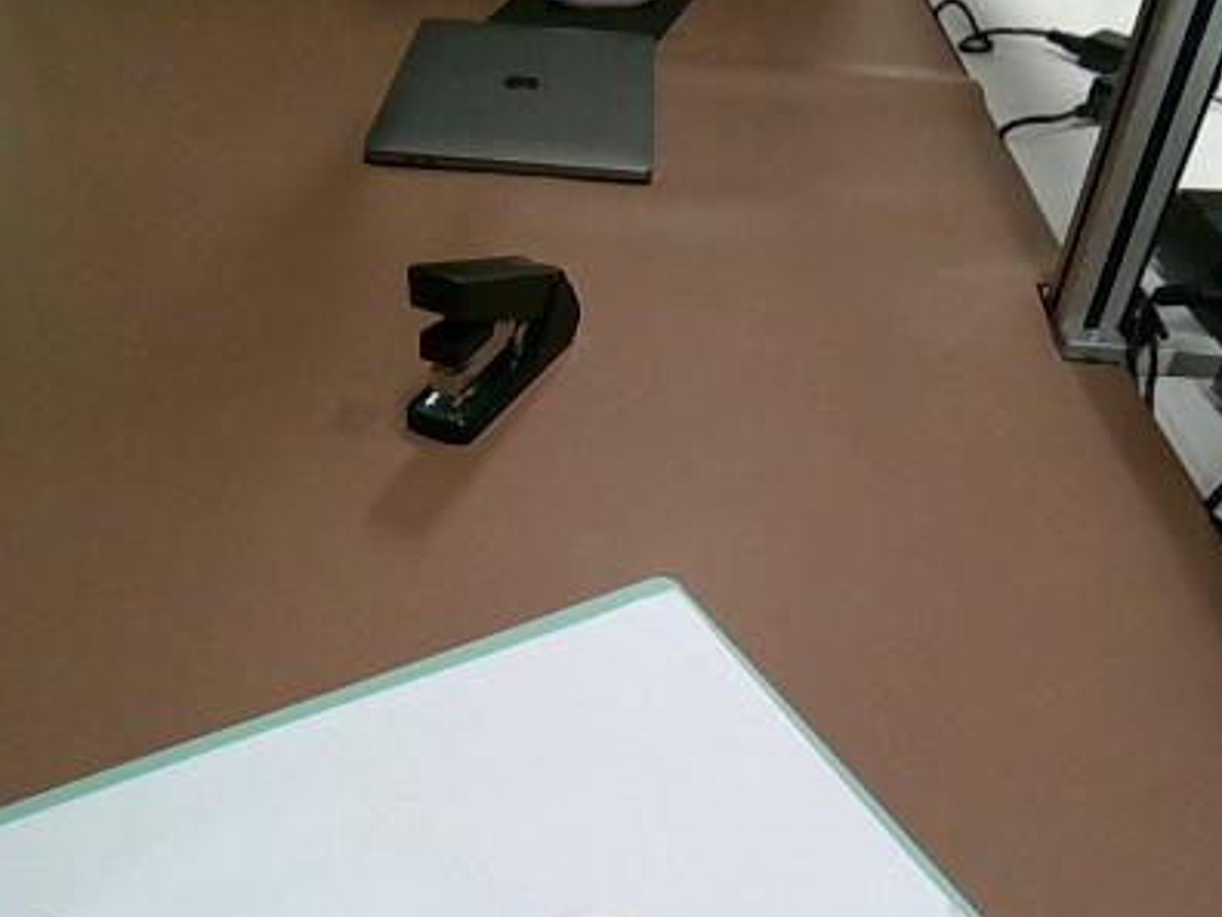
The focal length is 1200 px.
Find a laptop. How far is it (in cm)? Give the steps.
Pixel: (492, 97)
Endpoints: (391, 89), (652, 108)
Apparent size = √((652 - 391)² + (108 - 89)²) = 262 px
Actual size ≈ 20.9 cm
Distance from the camera = focal length × actual size / apparent size = 1200 × 20.9 / 262 = 95.7 cm
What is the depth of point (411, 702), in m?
0.49
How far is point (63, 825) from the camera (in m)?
0.43
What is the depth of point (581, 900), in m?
0.42
